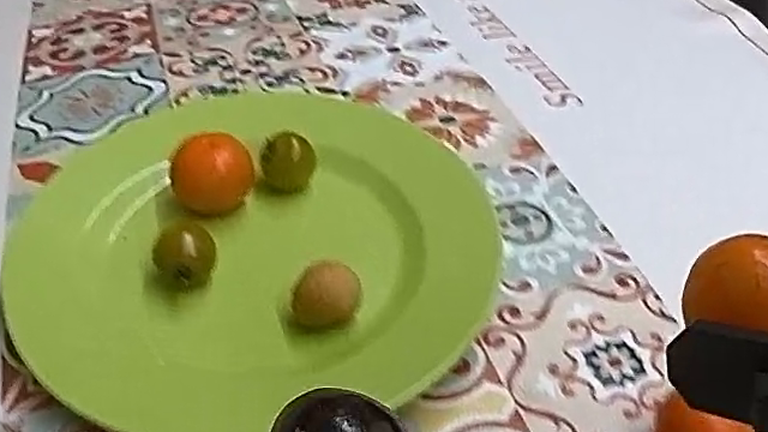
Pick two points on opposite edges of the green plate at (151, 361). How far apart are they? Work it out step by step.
Actual size ≈ 21.7 cm
Edges: (10, 334), (489, 198)
Size in the image = √((489 - 10)² + (334 - 198)²) = 498 px
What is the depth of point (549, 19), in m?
0.52
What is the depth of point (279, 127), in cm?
38.2
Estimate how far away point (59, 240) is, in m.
0.32
